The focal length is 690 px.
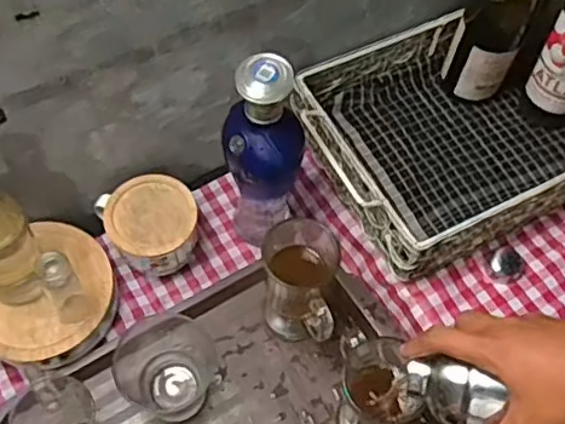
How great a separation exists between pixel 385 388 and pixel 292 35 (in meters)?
0.368

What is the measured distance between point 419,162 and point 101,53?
38.8 cm

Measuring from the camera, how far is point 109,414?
716 millimetres

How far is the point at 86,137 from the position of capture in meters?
0.693

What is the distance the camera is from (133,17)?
0.603 metres

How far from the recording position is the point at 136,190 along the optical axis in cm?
74.7

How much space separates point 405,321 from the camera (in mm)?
736

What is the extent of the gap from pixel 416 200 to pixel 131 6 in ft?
1.246

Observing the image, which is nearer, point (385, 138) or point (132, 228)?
point (132, 228)

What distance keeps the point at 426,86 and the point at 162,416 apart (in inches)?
19.76

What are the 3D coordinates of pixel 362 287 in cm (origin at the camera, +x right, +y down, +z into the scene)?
(8.8, 8.4, 76.1)

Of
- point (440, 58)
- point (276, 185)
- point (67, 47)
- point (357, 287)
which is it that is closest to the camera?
point (67, 47)

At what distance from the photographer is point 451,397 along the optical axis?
51.1cm

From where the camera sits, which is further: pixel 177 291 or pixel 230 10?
pixel 177 291

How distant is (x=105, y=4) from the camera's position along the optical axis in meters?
0.580

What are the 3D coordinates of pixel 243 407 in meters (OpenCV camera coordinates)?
(-0.040, 0.203, 0.714)

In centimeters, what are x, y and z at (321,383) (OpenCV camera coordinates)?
(4.1, 18.2, 73.1)

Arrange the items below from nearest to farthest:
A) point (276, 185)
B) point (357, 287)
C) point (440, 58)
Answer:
1. point (276, 185)
2. point (357, 287)
3. point (440, 58)

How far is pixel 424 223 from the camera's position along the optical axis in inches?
30.30

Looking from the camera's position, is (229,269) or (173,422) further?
(229,269)

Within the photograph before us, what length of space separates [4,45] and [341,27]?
0.359 m

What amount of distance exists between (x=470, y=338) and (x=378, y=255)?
0.270 meters

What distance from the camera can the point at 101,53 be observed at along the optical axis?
2.029 feet
